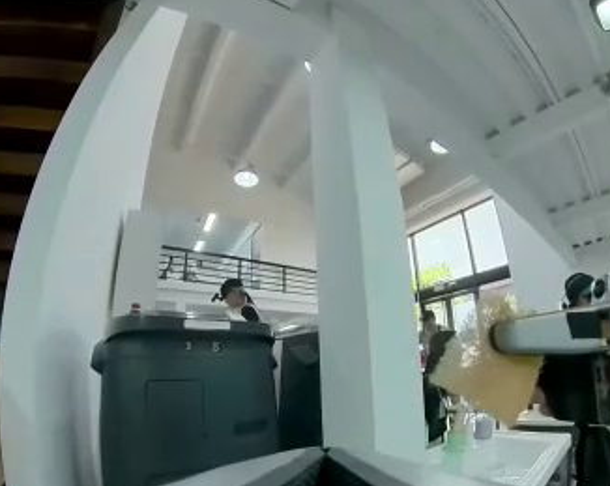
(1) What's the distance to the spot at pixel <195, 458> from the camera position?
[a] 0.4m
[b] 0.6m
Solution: b
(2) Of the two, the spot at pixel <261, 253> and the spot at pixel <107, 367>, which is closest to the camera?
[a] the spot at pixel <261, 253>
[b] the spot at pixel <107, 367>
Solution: b
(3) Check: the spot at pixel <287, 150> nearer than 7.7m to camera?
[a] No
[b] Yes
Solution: b
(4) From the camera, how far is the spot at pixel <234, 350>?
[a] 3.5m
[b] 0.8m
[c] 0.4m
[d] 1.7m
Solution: b
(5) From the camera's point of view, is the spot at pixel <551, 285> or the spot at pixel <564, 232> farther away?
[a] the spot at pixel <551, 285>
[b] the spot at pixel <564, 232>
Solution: a
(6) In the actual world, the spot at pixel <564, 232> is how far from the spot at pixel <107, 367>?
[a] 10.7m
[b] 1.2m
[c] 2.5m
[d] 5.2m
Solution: d
